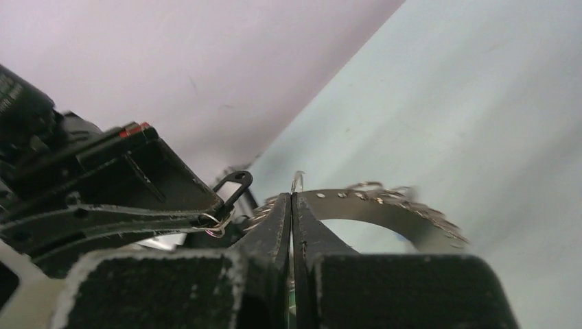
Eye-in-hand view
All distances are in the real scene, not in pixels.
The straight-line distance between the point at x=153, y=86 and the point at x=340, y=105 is 40cm.
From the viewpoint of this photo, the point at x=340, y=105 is 64cm away.
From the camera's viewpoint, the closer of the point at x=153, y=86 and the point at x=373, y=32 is the point at x=153, y=86.
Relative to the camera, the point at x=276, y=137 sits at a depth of 80cm.
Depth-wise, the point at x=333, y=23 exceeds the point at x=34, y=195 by 54cm.
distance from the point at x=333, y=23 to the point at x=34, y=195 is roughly 70cm
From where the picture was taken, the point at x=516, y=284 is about 30cm away.
